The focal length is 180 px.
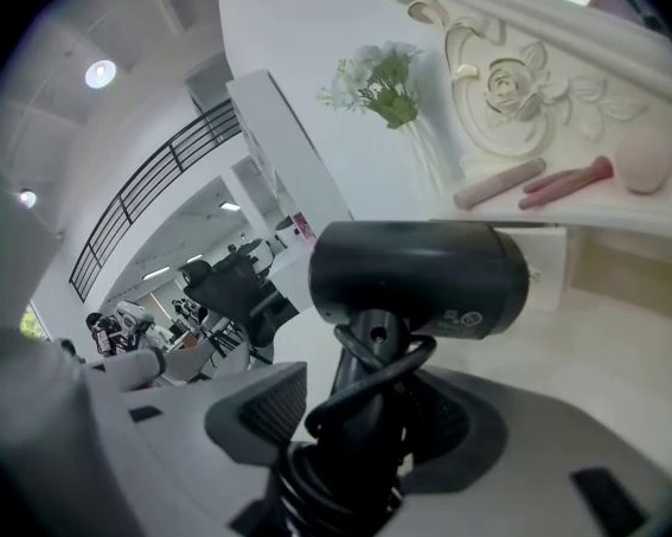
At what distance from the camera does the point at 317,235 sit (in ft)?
3.429

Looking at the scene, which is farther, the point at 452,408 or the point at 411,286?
the point at 411,286

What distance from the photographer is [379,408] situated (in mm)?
71

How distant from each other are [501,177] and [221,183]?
3.841m

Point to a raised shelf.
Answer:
(637, 212)

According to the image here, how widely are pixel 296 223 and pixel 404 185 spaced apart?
1.336 metres

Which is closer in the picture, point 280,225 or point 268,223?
point 280,225

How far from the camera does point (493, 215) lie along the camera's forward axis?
104mm

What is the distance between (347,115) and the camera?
0.457 m

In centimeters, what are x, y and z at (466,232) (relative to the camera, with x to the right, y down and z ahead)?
(7.8, -2.2, 9.0)

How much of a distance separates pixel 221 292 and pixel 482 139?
1522 millimetres

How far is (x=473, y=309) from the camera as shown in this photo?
0.079 m

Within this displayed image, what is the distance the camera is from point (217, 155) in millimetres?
2548

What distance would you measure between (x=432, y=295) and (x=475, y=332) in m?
0.040

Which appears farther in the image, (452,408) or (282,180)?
(282,180)

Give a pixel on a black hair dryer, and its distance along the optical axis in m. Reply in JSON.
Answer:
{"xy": [417, 281], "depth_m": 0.090}

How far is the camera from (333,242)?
4.25 inches

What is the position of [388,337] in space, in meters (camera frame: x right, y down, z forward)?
(0.028, 0.037, 0.091)

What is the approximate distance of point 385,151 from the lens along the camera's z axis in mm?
421

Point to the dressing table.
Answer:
(650,358)
